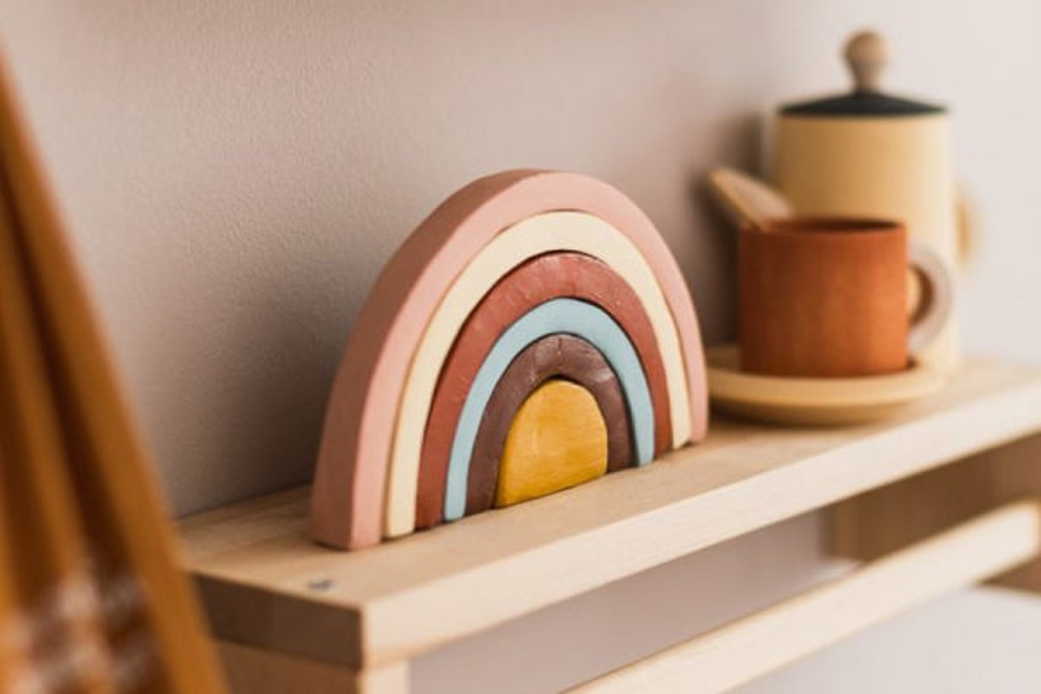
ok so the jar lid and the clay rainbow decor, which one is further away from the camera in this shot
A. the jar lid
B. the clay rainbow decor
A
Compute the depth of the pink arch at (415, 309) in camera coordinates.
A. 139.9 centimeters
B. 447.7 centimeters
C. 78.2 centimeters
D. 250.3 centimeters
C
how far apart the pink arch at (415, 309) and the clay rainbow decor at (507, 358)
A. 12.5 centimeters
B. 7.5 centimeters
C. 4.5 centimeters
C
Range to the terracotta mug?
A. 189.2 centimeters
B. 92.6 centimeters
B
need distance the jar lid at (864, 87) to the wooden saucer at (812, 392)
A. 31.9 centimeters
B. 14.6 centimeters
B
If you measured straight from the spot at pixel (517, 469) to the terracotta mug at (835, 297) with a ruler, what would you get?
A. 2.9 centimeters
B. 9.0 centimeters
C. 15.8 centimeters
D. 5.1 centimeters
C
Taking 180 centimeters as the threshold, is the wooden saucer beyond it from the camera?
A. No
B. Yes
A
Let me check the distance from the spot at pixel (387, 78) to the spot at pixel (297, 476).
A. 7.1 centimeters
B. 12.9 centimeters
B
